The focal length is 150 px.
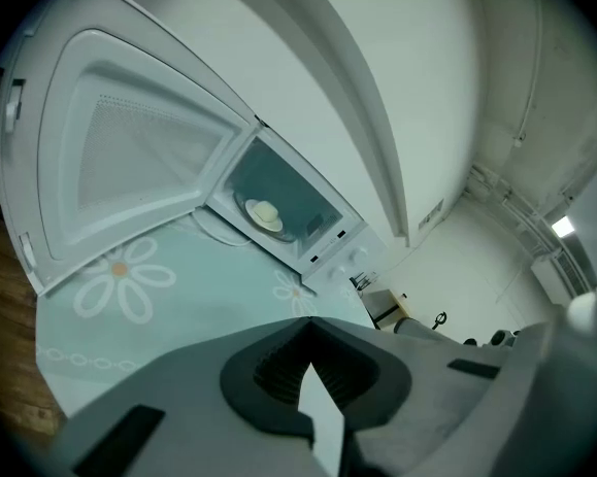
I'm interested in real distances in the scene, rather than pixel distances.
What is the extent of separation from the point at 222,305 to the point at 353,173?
1.01 m

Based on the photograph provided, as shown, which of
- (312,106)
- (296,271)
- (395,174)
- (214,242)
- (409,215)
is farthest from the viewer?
(409,215)

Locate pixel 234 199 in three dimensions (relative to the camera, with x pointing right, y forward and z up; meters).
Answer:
(-0.180, 0.418, 0.110)

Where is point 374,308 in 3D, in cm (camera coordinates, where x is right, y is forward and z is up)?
(139.6, 252.2, -130.0)

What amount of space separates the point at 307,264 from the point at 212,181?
12.62 inches

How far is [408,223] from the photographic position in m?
1.54

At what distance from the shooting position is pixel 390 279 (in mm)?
2574

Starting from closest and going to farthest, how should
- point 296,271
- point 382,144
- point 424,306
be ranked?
point 296,271, point 382,144, point 424,306

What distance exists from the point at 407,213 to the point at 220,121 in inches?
67.35

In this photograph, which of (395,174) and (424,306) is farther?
(424,306)

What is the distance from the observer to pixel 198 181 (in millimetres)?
280

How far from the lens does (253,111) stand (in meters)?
0.23

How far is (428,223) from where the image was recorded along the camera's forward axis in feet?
6.41

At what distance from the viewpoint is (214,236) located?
0.33 meters

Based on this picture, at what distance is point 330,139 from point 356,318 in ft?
2.80

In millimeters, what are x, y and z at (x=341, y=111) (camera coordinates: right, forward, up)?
(203, 627, 627)

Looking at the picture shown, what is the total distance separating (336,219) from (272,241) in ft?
0.60

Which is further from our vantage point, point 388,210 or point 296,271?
point 388,210

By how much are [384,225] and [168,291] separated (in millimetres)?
1861

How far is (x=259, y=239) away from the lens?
1.351ft

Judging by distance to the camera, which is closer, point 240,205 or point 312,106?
point 240,205

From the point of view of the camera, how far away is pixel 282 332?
0.286ft

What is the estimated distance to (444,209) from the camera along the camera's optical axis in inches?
77.80
